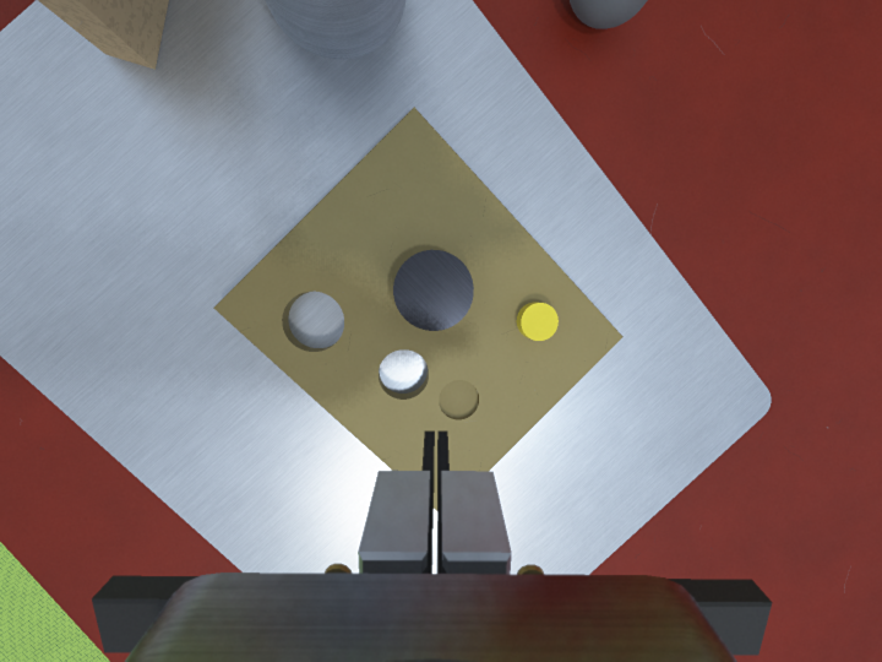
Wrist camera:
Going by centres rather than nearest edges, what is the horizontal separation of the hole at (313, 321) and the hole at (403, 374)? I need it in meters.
0.06 meters.
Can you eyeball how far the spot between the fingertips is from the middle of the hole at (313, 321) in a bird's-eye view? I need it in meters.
0.07 meters.
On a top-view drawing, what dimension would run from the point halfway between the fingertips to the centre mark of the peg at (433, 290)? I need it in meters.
0.05 meters.
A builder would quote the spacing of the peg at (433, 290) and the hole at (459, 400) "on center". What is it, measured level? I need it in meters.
0.06 meters.
